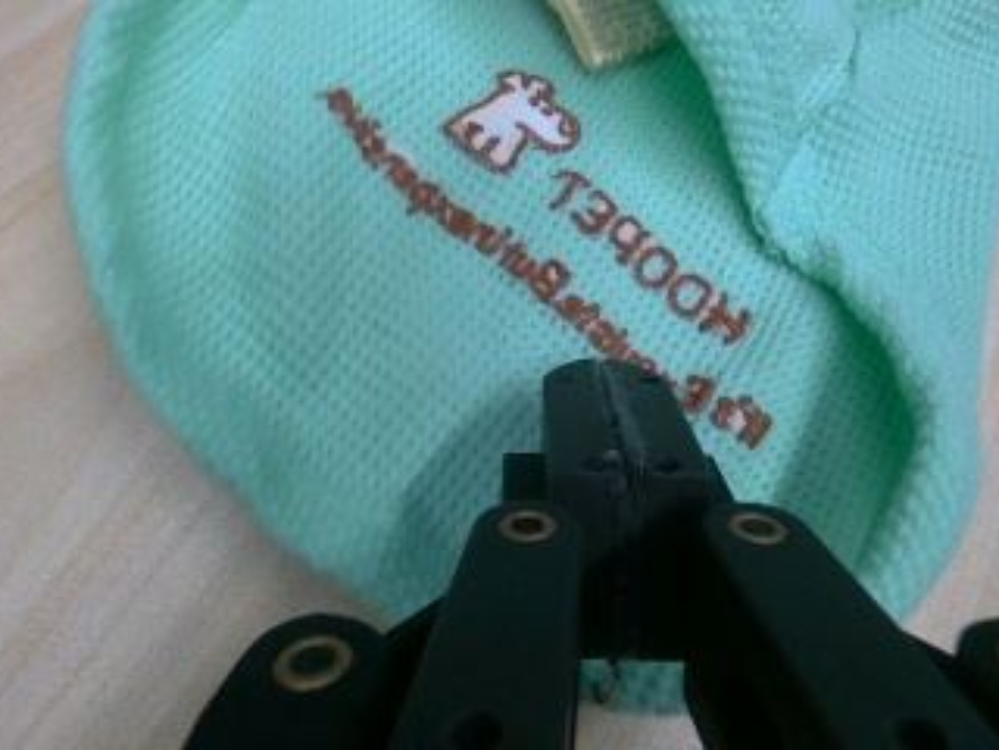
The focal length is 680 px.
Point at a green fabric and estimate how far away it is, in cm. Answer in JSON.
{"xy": [338, 345], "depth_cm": 9.3}
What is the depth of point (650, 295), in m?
0.121
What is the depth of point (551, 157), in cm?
12.9
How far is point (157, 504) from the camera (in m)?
0.101
